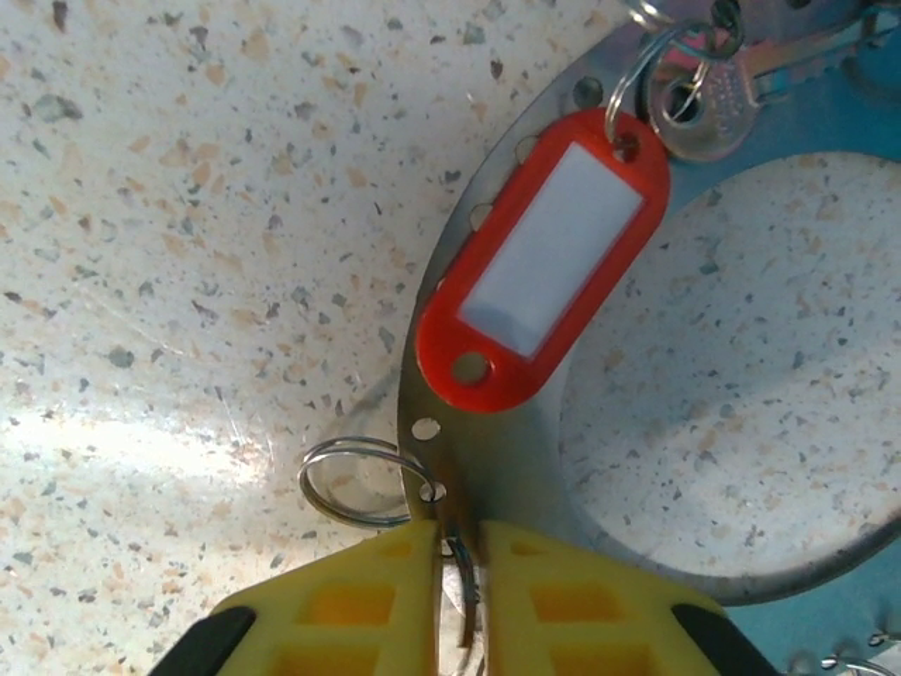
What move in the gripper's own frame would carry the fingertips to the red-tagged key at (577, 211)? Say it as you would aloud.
right by two centimetres; up by five centimetres; forward by one centimetre
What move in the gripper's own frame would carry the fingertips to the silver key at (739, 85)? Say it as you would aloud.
right by four centimetres; up by seven centimetres; forward by three centimetres
